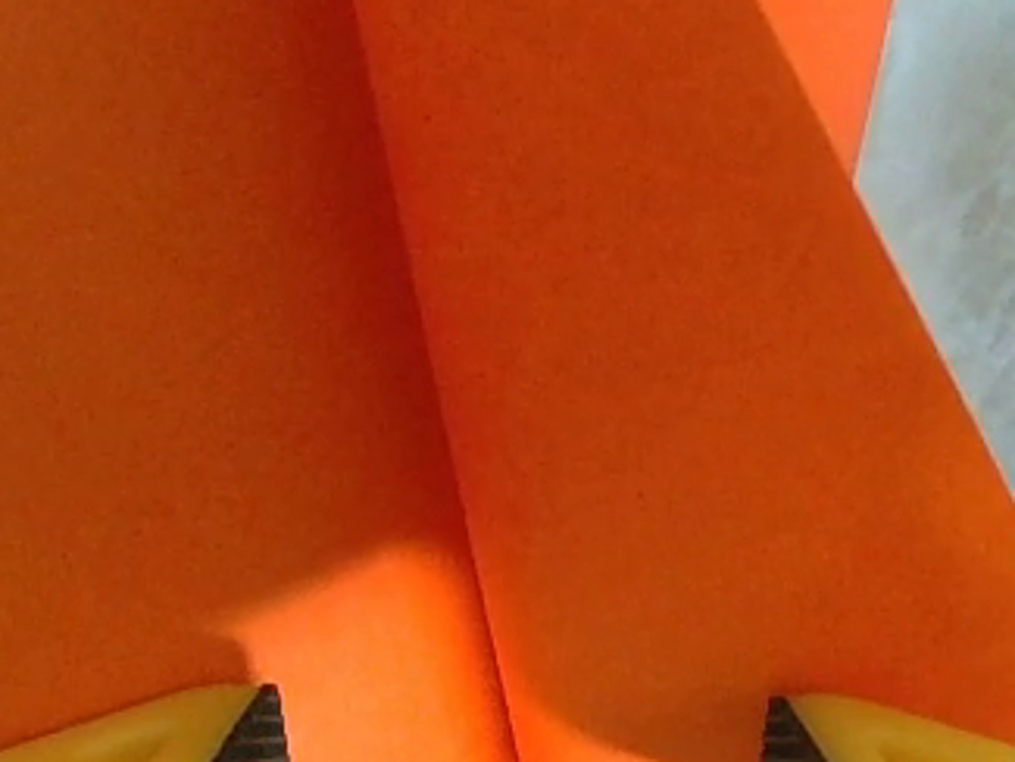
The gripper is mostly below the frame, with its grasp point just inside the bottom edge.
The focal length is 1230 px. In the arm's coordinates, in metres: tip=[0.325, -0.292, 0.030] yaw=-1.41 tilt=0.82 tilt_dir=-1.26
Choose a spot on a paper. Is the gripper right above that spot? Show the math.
Paper: pixel (129, 167)
Going straight down, the gripper lands at: (407, 673)
Offset right in the image ≈ -0.020 m
Offset up in the image ≈ 0.046 m
Image right, in the arm's axes = (cos(yaw), sin(yaw)) = (cos(-1.41), sin(-1.41)) = (0.160, -0.987)
Image up, in the arm's axes = (-sin(yaw), cos(yaw)) = (0.987, 0.160)
Move = offset right × image right + offset up × image up = -0.020 × (0.160, -0.987) + 0.046 × (0.987, 0.160) = (0.042, 0.027) m
New position = tip + move = (0.325, -0.292) + (0.042, 0.027) = (0.367, -0.265) m
Distance to move = √(0.042² + 0.027²) = 0.050 m
Lined up (within 0.02 m)? 0.050 ≥ 0.02, so no
